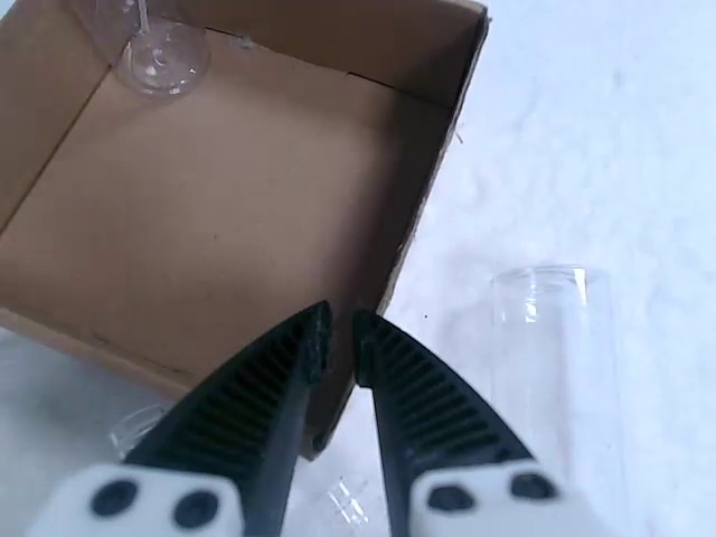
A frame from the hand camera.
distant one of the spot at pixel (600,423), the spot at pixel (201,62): The spot at pixel (201,62)
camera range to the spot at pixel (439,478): 8.0 cm
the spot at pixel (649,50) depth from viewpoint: 25.1 cm
